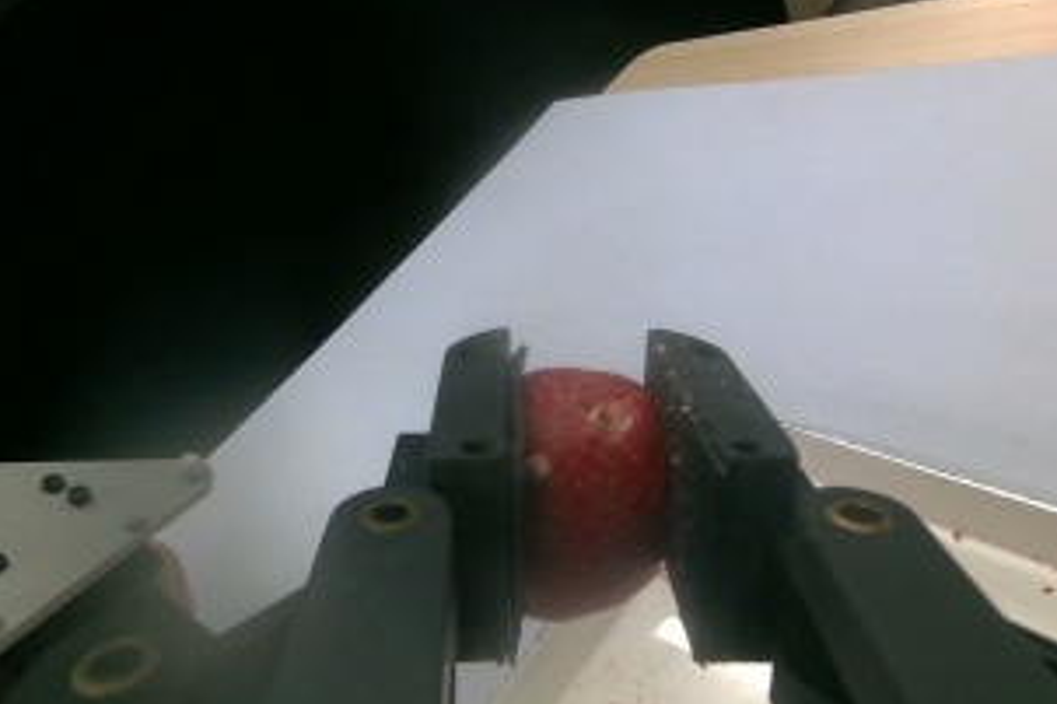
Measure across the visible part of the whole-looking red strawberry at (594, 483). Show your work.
Actual size ≈ 2.7 cm
Endpoints: (592, 372), (597, 610)
Size in pixels = sqrt((597 - 592)^2 + (610 - 372)^2) = 238 px
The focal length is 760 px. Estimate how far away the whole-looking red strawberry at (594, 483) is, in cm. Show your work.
Depth = focal length * actual size / size in pixels = 760 * 2.7 / 238 = 8.6 cm
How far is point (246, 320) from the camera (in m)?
1.021
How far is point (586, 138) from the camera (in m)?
0.533
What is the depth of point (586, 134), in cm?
54.0
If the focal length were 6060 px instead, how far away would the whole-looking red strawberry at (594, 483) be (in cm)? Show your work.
Depth = focal length * actual size / size in pixels = 6060 * 2.7 / 238 = 68.7 cm
